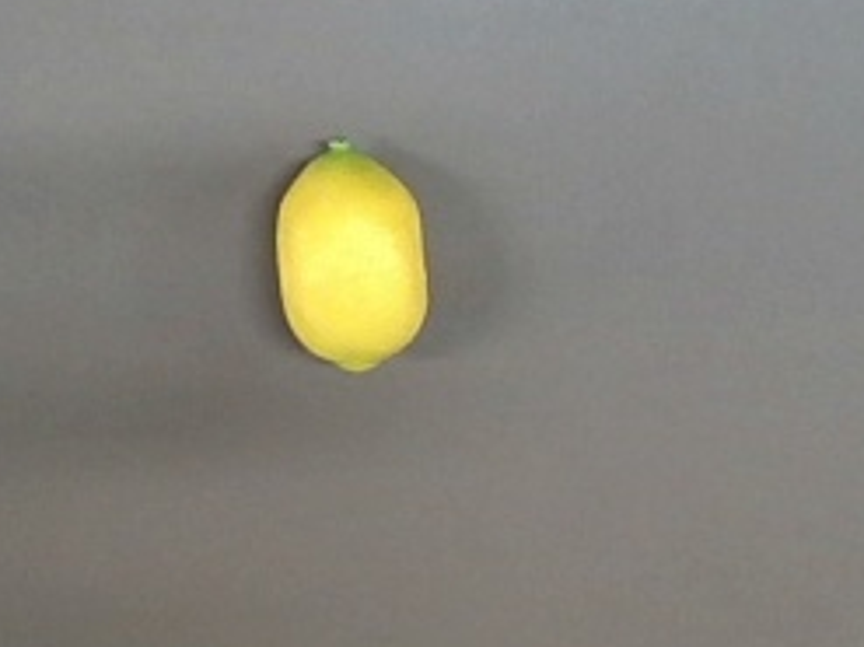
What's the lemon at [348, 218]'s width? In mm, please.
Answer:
Around 56 millimeters, I'd say.
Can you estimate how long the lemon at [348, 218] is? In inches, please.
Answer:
Looks like 3.5 inches.
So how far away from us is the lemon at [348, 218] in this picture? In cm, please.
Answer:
Depth: 51.9 centimeters.
